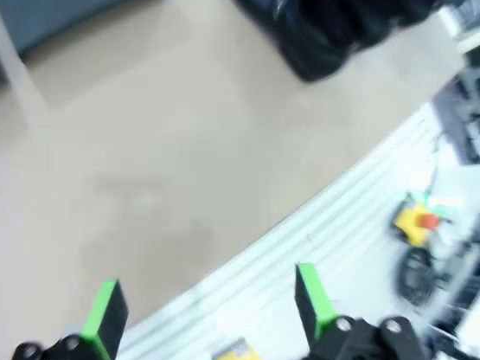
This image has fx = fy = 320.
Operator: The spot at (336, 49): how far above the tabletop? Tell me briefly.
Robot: Its height is 8.4 cm.
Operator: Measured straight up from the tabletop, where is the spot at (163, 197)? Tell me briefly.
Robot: It's 0.0 cm up.
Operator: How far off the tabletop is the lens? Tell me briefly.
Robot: It's 39.3 cm up.
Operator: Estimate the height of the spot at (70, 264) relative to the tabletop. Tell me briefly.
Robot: It's 0.0 cm up.
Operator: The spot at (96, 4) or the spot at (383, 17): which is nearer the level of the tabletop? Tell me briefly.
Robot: The spot at (96, 4) is lower.
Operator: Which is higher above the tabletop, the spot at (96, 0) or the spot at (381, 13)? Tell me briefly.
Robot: It's the spot at (381, 13).
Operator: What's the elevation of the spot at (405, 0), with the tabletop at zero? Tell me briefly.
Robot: It's 6.9 cm up.
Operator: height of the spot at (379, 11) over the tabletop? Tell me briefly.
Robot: It's 8.8 cm up.
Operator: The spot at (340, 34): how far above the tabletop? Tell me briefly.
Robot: It's 8.2 cm up.
